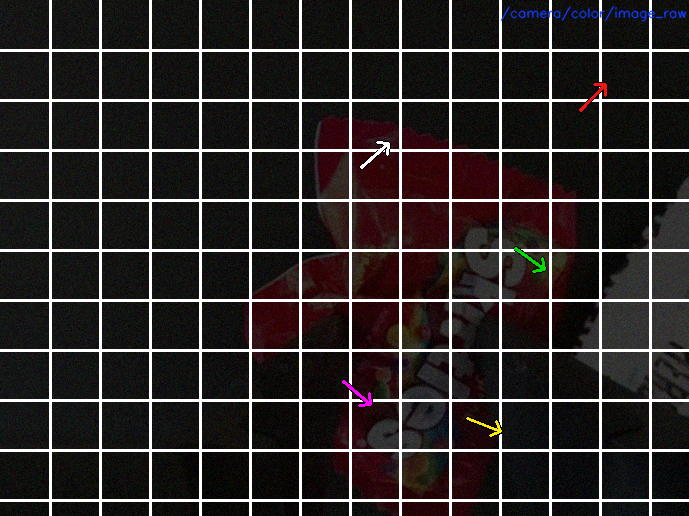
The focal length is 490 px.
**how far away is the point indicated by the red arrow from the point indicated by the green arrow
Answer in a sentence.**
The distance from the point indicated by the green arrow to the point indicated by the red arrow is 5.1cm.

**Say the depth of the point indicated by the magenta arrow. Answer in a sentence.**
The point indicated by the magenta arrow sits 9.9cm from the camera.

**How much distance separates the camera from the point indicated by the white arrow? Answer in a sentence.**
The point indicated by the white arrow sits 9.7cm from the camera.

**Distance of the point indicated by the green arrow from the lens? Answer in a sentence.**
The camera is separated from the point indicated by the green arrow by 9.4cm.

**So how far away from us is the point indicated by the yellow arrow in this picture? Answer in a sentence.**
The image puts the point indicated by the yellow arrow at a depth of 9.1cm.

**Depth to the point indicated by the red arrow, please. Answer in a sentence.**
The point indicated by the red arrow has a depth from the camera of 11.1cm.

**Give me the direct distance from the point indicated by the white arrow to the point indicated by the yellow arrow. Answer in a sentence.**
The distance separating the point indicated by the white arrow and the point indicated by the yellow arrow is roughly 6.0cm.

